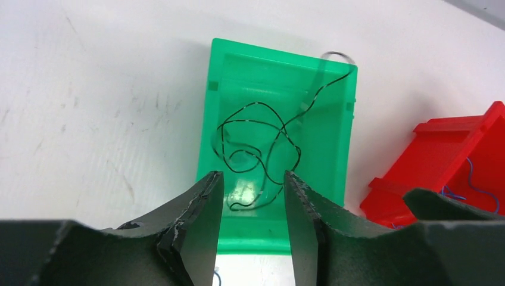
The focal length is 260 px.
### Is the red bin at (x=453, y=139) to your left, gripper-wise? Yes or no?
no

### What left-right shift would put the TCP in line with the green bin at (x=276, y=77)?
right: 0.8 inches

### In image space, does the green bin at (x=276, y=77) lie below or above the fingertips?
above

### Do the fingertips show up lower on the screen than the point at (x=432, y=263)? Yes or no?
no

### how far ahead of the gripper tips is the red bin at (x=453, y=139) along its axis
about 3.7 inches

